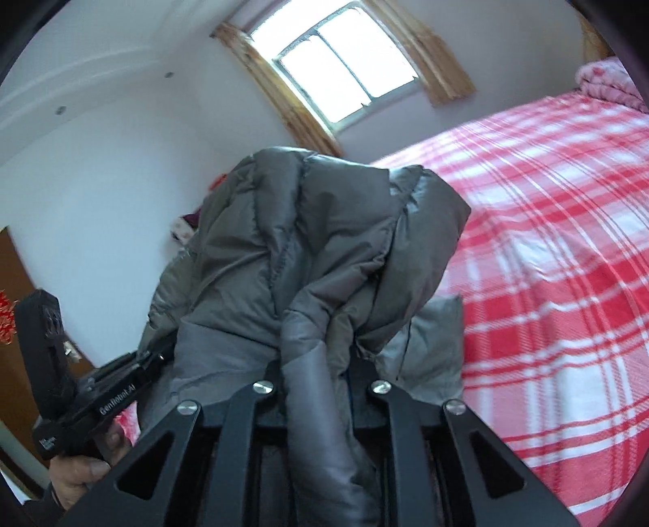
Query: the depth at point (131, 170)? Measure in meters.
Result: 1.642
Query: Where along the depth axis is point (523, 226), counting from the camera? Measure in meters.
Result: 0.258
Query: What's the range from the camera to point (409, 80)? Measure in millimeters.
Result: 1497
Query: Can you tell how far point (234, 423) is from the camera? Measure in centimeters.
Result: 6.1
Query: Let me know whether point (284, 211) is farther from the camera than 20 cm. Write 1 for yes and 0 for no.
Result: 0
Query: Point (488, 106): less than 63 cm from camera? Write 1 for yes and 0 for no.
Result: 0
